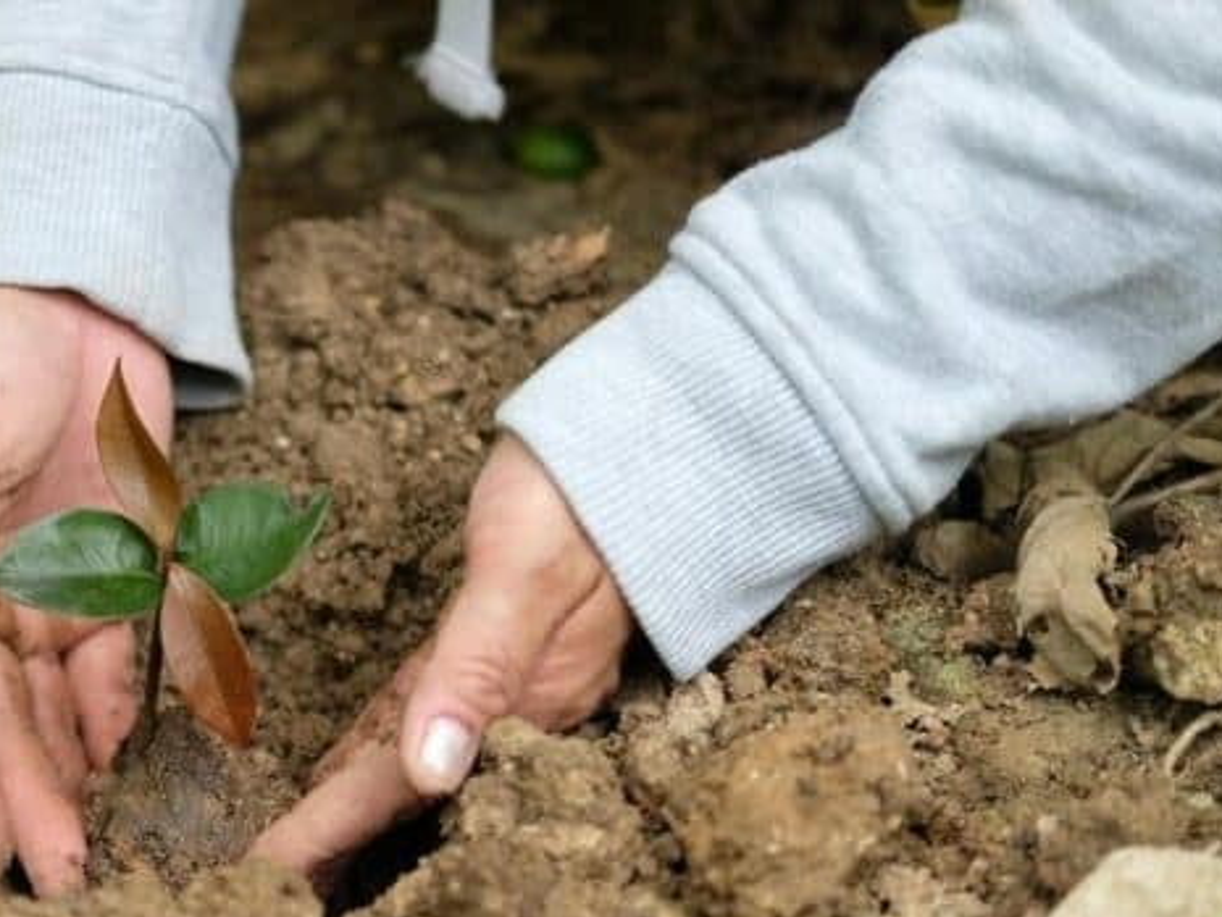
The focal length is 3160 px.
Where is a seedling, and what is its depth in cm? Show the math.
Position in the image: (164, 566)
Endpoints: (95, 442), (256, 671)
Apparent size = √((256 - 95)² + (671 - 442)²) = 280 px
Actual size ≈ 8.0 cm
Distance = focal length · actual size / apparent size = 3160 · 8.0 / 280 = 90.3 cm
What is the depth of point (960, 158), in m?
0.925
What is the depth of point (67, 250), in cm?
105.0
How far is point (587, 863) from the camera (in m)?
0.890
